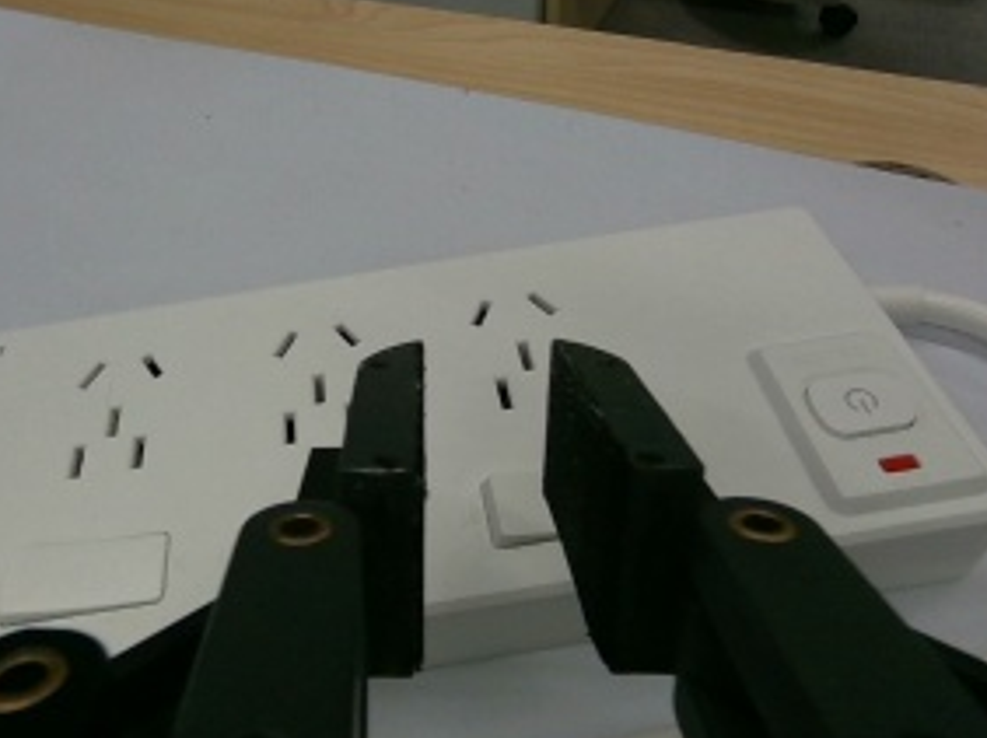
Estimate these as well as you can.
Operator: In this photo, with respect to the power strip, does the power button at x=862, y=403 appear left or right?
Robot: right
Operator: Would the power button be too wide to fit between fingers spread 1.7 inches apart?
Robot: no
